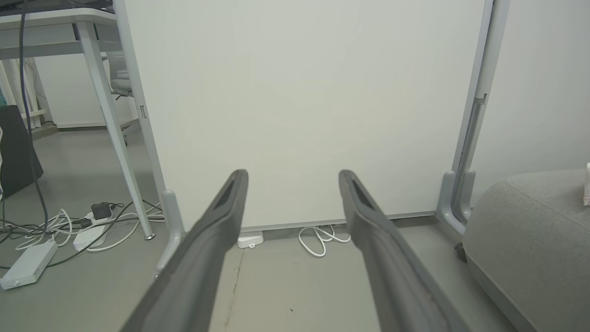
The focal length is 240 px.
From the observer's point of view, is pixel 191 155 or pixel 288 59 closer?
pixel 288 59

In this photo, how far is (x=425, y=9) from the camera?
0.614m

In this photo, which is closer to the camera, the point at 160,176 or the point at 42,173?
the point at 160,176

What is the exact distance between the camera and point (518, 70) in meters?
0.692

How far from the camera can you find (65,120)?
2739 millimetres

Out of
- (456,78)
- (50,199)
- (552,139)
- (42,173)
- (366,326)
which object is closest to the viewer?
(366,326)

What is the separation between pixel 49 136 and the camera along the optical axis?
2.461m

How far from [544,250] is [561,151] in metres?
0.697

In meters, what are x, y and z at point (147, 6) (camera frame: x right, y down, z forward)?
(-0.365, -0.395, 0.571)

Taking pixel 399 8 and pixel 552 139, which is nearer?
pixel 399 8

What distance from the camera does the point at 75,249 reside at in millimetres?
869

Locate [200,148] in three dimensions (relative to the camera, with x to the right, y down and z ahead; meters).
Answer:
(-0.281, -0.055, 0.721)

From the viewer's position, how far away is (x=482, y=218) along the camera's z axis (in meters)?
0.577

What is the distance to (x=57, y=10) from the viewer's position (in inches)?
24.49

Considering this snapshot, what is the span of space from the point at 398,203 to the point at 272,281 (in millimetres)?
506

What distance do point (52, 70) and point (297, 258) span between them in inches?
137.05

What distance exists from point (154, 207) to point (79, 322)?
569 millimetres

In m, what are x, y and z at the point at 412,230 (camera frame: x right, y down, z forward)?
(0.451, 0.244, 0.900)

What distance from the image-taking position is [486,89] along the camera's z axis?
71.1 centimetres

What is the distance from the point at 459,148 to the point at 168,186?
3.170 ft

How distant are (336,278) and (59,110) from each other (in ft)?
11.771

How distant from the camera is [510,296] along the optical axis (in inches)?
19.21

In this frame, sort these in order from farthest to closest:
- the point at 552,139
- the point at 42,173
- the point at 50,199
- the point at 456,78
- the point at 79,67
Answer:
1. the point at 79,67
2. the point at 42,173
3. the point at 50,199
4. the point at 552,139
5. the point at 456,78
